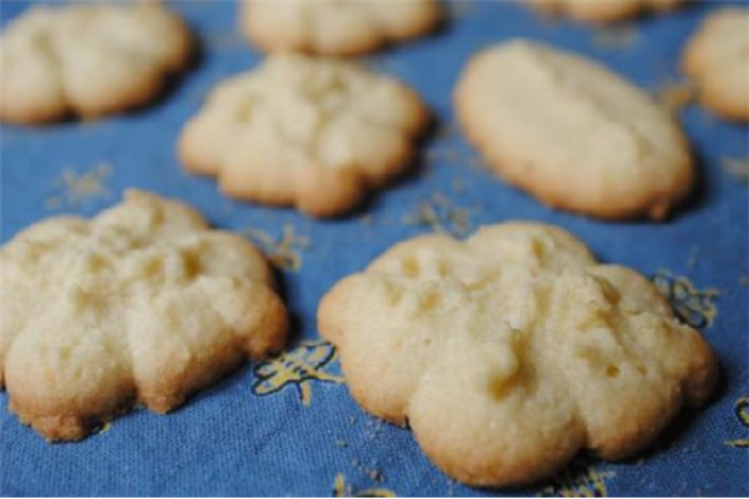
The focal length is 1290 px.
The actual length of the golden brown cookie at (512, 351) is close to 46mm.
